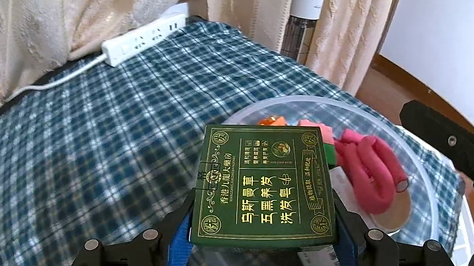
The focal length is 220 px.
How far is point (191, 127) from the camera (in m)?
0.23
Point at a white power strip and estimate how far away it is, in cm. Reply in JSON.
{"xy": [124, 47], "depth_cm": 30.0}
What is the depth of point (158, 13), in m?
0.32
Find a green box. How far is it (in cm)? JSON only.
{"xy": [264, 187], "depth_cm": 9.8}
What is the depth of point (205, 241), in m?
0.08
